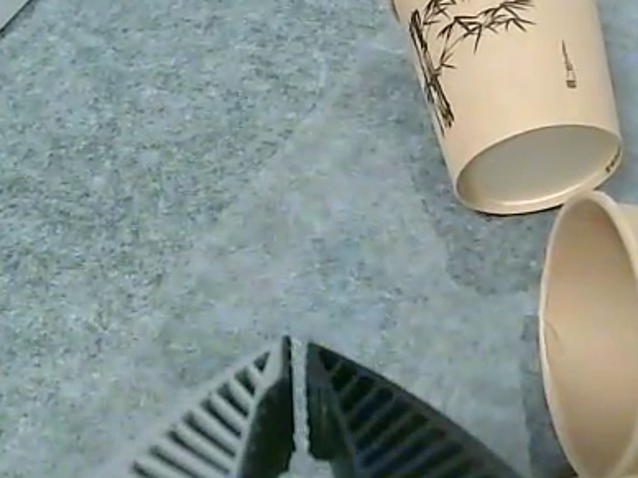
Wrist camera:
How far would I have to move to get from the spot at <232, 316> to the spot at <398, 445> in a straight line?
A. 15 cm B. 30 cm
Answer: A
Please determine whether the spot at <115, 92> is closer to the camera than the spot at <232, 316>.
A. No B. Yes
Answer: A
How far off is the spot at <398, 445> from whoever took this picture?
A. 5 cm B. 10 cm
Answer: B
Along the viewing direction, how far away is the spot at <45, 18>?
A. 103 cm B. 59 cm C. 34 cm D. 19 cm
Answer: C
